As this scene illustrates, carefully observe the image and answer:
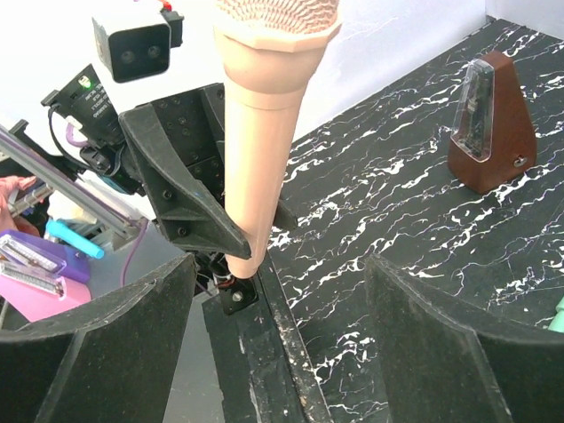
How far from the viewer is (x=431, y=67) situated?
797 millimetres

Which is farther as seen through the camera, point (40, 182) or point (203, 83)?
point (40, 182)

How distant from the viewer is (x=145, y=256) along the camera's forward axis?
2.726 feet

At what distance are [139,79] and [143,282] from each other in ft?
0.613

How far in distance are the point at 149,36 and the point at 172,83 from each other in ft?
1.785

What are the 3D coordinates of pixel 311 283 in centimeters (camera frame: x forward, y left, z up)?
(59.4, -5.0, -12.4)

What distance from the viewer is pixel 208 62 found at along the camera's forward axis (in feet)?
2.360

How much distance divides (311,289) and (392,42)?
0.610 meters

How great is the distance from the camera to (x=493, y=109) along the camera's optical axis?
18.34 inches

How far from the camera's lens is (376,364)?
1.555ft

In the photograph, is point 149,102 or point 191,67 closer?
point 149,102

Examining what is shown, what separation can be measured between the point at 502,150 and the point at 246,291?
473 millimetres

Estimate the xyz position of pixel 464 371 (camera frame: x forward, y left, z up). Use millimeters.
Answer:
(68, -36, -32)

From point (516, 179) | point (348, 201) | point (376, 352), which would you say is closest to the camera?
point (376, 352)

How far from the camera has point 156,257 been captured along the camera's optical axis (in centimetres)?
81.1

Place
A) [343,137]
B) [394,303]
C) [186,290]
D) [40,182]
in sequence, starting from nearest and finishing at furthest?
1. [394,303]
2. [186,290]
3. [343,137]
4. [40,182]

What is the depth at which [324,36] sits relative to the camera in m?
0.117

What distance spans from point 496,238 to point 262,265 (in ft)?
1.294

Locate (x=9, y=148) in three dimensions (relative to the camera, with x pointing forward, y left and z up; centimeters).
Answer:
(67.2, 53.1, 12.2)

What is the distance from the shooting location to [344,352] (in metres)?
0.503

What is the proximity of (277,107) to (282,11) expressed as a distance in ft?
0.128

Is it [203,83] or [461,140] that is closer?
[461,140]

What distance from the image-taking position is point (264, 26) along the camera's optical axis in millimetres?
110
